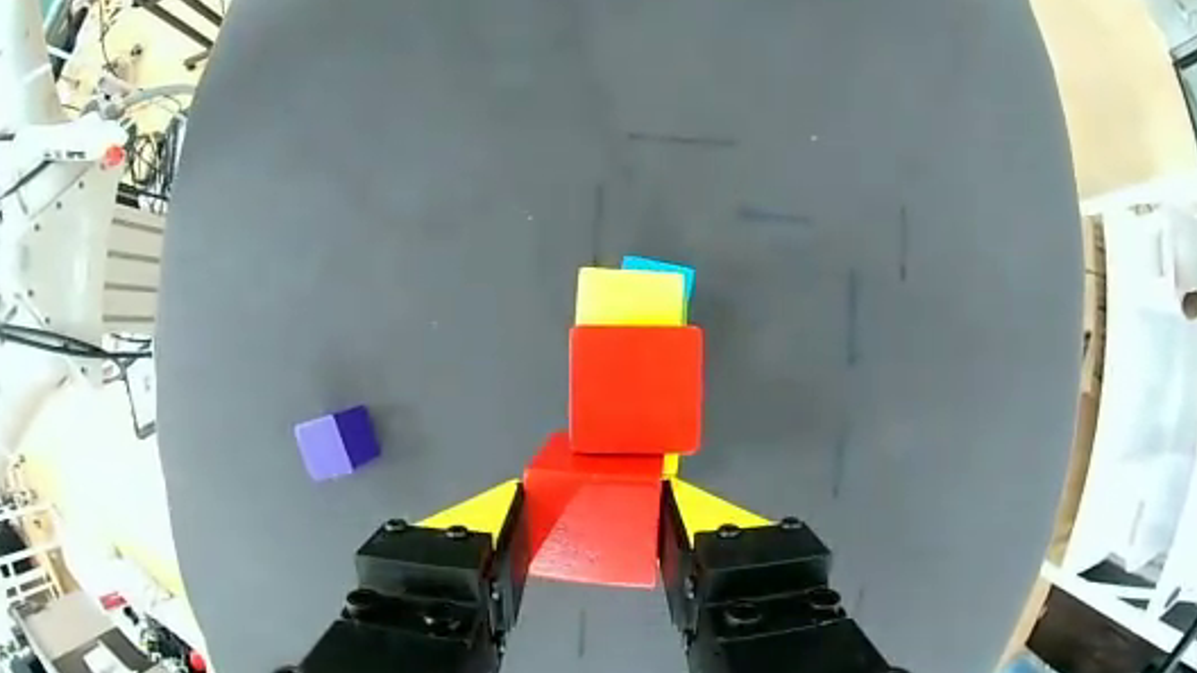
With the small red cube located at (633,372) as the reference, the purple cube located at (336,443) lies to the left in the picture.
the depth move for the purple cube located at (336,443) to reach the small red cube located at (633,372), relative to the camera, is closer
